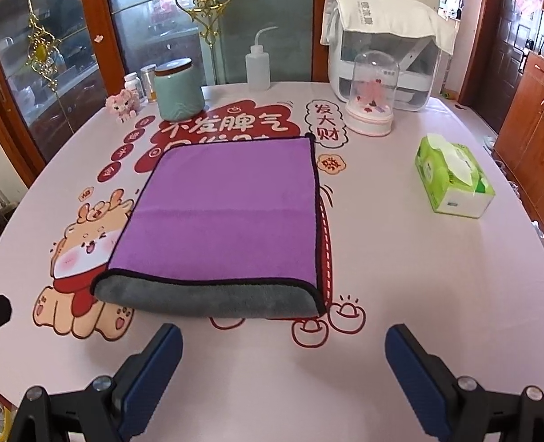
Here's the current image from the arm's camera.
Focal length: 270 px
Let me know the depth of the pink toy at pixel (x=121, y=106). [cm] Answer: 62.1 cm
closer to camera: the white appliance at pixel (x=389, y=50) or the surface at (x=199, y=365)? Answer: the surface at (x=199, y=365)
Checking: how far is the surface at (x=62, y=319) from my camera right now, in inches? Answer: 11.2 in
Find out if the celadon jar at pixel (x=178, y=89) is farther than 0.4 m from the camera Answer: yes
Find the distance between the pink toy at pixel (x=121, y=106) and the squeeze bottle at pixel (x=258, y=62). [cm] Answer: 38.6 cm
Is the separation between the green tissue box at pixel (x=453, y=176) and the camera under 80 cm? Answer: yes
